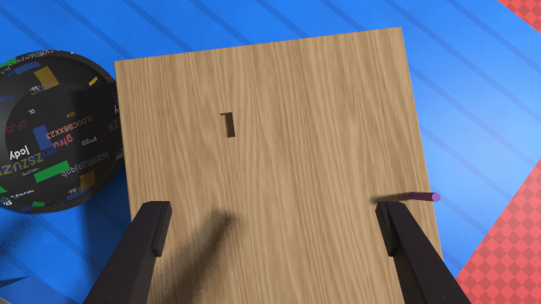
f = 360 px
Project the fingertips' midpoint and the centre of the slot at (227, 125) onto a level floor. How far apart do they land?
approx. 51 mm
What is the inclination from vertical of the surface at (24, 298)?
approx. 0 degrees
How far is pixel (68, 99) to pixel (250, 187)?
approx. 170 mm
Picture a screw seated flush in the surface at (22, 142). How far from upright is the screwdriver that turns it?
approx. 0 degrees
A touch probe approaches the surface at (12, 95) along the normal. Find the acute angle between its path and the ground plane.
approx. 54 degrees
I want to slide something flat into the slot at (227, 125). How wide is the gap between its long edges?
approx. 8 mm
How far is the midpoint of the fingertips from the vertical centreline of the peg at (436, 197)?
approx. 89 mm
